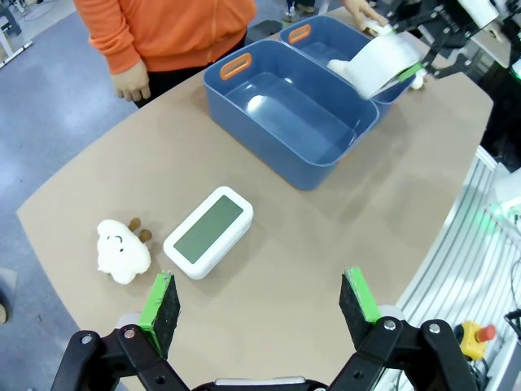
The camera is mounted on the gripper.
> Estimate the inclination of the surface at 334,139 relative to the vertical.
about 89°
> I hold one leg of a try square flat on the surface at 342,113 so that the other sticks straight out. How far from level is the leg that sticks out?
about 3°
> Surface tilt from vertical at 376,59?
about 31°
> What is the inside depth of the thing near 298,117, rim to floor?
about 8 centimeters
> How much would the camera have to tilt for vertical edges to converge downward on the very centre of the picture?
about 27°
